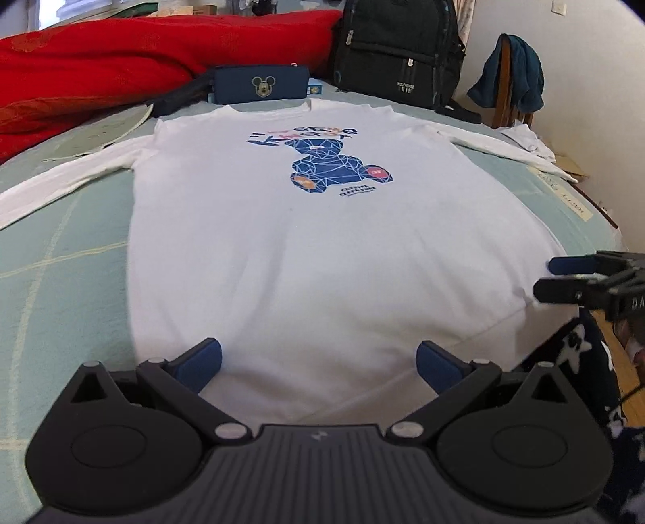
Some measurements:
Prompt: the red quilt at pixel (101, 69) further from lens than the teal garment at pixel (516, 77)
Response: No.

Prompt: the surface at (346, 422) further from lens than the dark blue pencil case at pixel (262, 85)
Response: No.

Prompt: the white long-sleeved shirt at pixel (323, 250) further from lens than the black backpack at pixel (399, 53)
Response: No.

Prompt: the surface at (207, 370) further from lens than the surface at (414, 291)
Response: No.

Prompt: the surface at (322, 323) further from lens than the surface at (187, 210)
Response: No.

